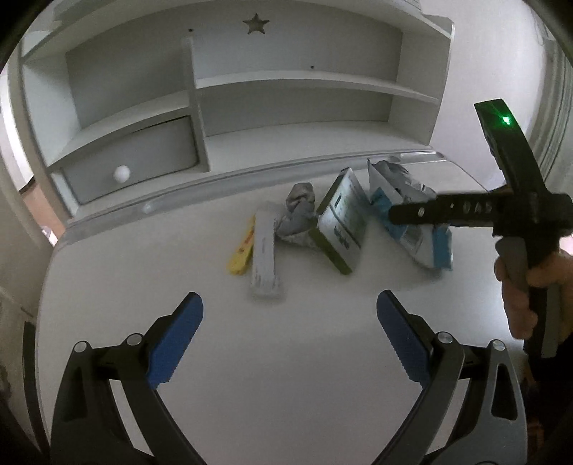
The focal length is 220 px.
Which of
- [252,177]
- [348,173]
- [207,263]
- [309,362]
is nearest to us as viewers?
[309,362]

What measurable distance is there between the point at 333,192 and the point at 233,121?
0.30 meters

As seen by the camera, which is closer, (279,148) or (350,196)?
(350,196)

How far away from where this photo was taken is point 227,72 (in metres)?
0.31

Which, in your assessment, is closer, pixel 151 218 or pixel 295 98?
pixel 151 218

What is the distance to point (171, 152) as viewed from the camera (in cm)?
26.8

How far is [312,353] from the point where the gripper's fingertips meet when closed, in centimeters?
5.9

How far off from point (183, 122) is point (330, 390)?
0.33 metres

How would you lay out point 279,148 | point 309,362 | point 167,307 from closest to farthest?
point 309,362
point 167,307
point 279,148

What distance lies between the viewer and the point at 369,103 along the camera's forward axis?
1.488 ft

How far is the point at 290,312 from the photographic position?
6.56 inches

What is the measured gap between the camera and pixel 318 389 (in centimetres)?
12.5

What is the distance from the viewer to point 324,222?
0.17m

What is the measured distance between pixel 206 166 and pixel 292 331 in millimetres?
250

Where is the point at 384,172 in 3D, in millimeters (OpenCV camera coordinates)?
(108, -67, 219)

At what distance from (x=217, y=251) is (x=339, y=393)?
0.537ft

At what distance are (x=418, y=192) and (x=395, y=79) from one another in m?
0.45

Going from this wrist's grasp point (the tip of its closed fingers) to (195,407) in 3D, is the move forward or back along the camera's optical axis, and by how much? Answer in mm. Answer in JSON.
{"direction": "back", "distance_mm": 22}

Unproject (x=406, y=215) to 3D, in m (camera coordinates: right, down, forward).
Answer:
(0.101, -0.015, 0.166)

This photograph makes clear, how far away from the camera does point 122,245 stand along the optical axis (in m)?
0.20

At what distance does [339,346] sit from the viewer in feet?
0.48

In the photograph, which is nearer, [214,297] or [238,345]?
[238,345]

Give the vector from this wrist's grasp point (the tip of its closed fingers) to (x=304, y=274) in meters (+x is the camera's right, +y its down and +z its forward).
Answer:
(0.016, 0.002, 0.062)

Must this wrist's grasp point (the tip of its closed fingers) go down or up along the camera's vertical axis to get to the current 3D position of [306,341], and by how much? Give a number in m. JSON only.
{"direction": "down", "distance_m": 0.047}

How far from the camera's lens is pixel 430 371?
5.2 centimetres

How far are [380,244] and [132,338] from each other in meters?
0.22

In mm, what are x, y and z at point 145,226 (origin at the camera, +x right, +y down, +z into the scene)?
(-169, -7, 225)
